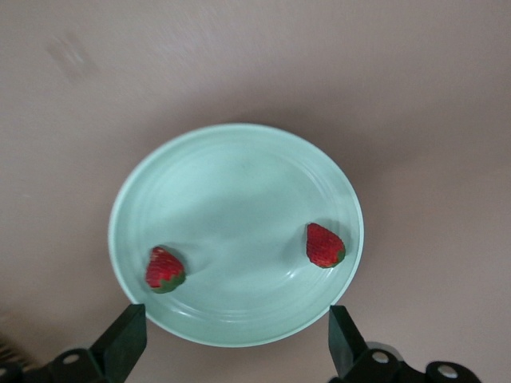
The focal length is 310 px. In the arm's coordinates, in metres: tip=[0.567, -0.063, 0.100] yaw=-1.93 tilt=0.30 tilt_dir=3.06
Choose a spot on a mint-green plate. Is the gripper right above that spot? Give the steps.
Mint-green plate: pixel (227, 195)
Going straight down, the gripper lands at: (234, 224)
Offset right in the picture ≈ -0.004 m
Offset up in the picture ≈ 0.026 m
Picture right, in the arm's axes = (cos(yaw), sin(yaw)) = (cos(-1.93), sin(-1.93)) = (-0.352, -0.936)
Picture up, in the arm's axes = (-sin(yaw), cos(yaw)) = (0.936, -0.352)
Move = offset right × picture right + offset up × picture up = -0.004 × (-0.352, -0.936) + 0.026 × (0.936, -0.352) = (0.026, -0.005) m
Goal = tip + move = (0.567, -0.063) + (0.026, -0.005) = (0.593, -0.068) m
Distance to move = √(0.026² + (-0.005)²) = 0.026 m
Lined up (within 0.02 m)? 0.026 ≥ 0.02, so no
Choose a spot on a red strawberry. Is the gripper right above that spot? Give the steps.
Red strawberry: pixel (325, 246)
Going straight down, the gripper lands at: (234, 224)
Offset right in the picture ≈ 0.070 m
Offset up in the picture ≈ -0.010 m
Picture right, in the arm's axes = (cos(yaw), sin(yaw)) = (cos(-1.93), sin(-1.93)) = (-0.352, -0.936)
Picture up, in the arm's axes = (-sin(yaw), cos(yaw)) = (0.936, -0.352)
Move = offset right × picture right + offset up × picture up = 0.070 × (-0.352, -0.936) + (-0.010) × (0.936, -0.352) = (-0.034, -0.062) m
Goal = tip + move = (0.567, -0.063) + (-0.034, -0.062) = (0.533, -0.125) m
Distance to move = √((-0.034)² + (-0.062)²) = 0.071 m
Lined up (within 0.02 m)? 0.071 ≥ 0.02, so no
